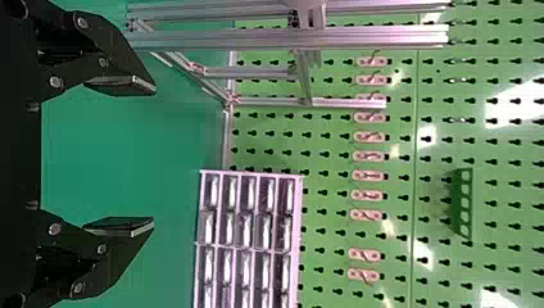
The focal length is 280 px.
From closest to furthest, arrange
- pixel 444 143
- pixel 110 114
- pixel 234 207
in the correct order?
1. pixel 110 114
2. pixel 234 207
3. pixel 444 143

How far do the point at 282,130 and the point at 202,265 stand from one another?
410 millimetres

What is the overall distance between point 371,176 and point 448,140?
0.24 meters

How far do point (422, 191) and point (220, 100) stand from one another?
1.819 feet

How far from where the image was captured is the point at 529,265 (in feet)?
1.95

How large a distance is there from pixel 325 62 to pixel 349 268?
1.814 feet

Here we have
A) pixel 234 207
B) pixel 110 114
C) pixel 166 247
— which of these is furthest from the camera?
pixel 234 207

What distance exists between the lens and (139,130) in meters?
0.44

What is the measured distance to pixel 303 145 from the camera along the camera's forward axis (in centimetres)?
77.3

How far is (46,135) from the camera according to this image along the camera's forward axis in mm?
293

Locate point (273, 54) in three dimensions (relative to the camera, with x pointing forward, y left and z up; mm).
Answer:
(810, -2, 299)

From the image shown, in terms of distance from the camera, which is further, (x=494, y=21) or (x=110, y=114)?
(x=494, y=21)

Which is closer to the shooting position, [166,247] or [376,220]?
[166,247]

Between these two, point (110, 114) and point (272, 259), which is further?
point (272, 259)

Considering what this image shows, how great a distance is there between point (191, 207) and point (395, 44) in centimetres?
49.2

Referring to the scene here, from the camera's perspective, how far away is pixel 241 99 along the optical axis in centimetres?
79.7

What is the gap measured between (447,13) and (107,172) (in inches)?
34.85

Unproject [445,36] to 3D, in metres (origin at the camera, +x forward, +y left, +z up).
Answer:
(0.308, -0.194, 0.135)

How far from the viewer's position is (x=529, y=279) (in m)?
0.59

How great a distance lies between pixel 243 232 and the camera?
1.849 feet

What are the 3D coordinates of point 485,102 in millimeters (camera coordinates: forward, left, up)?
(711, -552, 142)

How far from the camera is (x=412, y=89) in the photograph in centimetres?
74.3

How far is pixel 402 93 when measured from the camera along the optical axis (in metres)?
0.75
